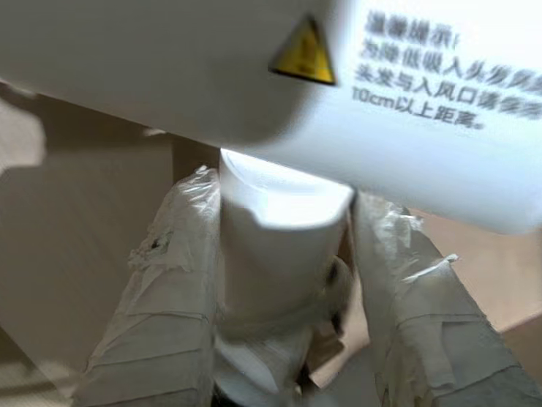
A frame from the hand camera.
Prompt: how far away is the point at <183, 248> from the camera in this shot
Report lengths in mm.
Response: The point at <183, 248> sits about 97 millimeters away.

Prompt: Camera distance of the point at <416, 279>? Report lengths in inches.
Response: Depth: 3.8 inches.

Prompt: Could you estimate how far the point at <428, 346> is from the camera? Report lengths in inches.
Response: 3.3 inches or so.

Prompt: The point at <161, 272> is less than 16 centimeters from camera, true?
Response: yes

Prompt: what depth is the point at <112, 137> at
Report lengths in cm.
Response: 16.5 centimeters or so.

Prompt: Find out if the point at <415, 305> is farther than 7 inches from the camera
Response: no

